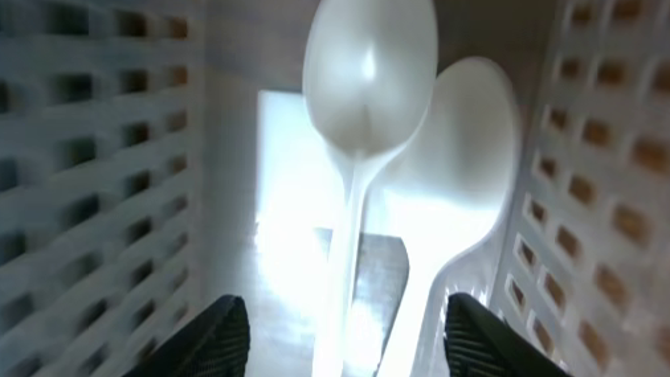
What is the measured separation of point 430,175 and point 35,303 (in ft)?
0.35

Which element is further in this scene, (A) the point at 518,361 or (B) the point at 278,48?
(B) the point at 278,48

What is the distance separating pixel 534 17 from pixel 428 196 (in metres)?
0.06

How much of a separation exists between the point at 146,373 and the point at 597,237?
0.294 ft

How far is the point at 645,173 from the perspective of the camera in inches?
3.07

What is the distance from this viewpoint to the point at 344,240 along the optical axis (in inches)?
5.87

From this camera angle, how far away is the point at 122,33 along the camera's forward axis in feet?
0.32

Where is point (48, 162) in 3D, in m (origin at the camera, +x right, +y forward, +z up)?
(-0.055, 0.083, 0.005)

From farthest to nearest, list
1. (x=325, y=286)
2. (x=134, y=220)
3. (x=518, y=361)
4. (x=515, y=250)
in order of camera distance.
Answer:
1. (x=325, y=286)
2. (x=515, y=250)
3. (x=134, y=220)
4. (x=518, y=361)

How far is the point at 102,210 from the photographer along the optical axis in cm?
10.1

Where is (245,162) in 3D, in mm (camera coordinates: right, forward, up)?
(-30, 146, 9)

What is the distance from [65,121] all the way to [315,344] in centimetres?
11.6

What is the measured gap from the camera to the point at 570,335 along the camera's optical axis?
0.10 meters

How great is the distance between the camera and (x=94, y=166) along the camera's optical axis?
0.315 feet

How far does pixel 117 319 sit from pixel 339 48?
96mm

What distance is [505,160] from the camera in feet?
0.44

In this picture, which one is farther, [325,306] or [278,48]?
[325,306]

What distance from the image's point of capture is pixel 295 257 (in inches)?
6.05

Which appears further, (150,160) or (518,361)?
(150,160)

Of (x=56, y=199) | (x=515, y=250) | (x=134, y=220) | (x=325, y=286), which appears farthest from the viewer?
(x=325, y=286)

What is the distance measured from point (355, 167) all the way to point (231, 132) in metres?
0.04

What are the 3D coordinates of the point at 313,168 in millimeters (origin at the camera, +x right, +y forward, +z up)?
(-7, 144, 7)

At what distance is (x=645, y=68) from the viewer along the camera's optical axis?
8.1 centimetres
